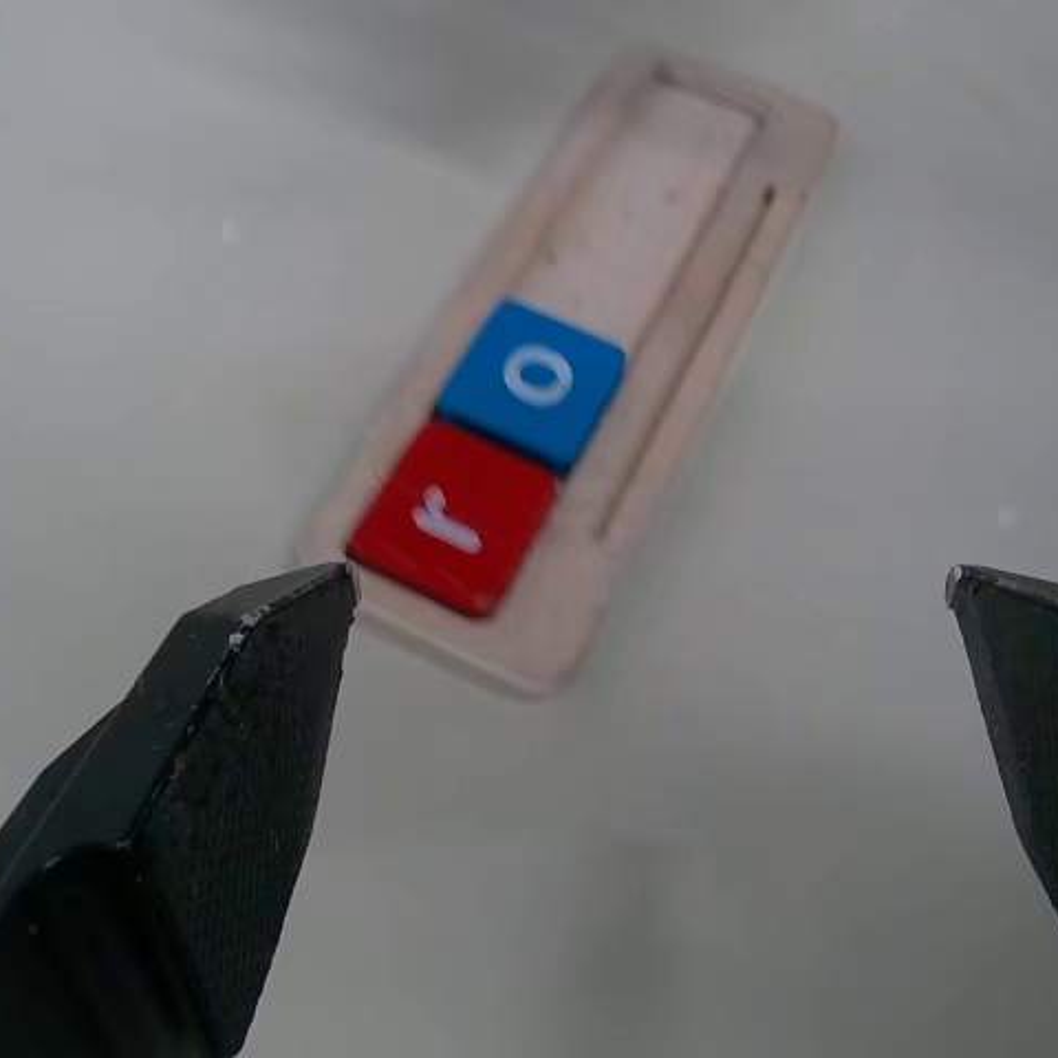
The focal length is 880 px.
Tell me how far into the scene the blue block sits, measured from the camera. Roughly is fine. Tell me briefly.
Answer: About 0.18 metres from the camera.
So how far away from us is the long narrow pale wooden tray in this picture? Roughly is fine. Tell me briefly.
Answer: That's 0.20 metres.
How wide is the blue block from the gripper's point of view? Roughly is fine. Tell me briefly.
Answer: Around 0.03 metres, I'd say.
